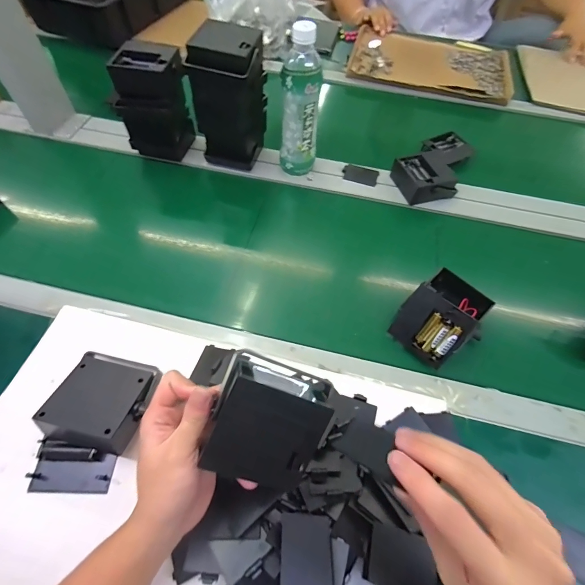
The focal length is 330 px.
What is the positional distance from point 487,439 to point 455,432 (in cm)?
3.8

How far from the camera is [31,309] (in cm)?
43.4

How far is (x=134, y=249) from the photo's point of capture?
0.814 meters

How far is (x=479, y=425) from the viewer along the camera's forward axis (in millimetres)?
386

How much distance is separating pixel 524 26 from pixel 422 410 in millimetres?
1280

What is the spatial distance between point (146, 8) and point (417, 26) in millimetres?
794

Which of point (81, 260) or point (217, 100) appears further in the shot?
point (81, 260)

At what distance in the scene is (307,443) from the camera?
0.877ft

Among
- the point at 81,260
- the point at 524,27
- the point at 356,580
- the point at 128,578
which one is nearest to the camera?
the point at 128,578

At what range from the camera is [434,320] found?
1.371 feet

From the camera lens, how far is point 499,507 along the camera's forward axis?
17.5 cm

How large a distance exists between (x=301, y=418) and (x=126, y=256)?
0.710m

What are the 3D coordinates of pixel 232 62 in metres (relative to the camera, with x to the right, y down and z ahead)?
(-0.080, -0.307, 0.437)

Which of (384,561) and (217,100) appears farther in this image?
(217,100)

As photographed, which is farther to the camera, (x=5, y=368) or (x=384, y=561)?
(x=5, y=368)

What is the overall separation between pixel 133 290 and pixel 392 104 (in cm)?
109.4

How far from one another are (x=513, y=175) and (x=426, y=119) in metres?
0.448

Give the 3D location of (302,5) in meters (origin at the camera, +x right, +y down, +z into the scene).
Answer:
(0.045, -1.246, 1.421)

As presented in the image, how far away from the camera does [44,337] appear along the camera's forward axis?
0.425m

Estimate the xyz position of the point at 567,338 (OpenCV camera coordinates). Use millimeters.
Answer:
(420, 71, 500)

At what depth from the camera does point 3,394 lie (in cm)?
38.7

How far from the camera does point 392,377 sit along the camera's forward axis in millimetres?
422

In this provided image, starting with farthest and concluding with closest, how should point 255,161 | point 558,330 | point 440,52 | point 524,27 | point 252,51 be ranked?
point 524,27 → point 440,52 → point 255,161 → point 558,330 → point 252,51
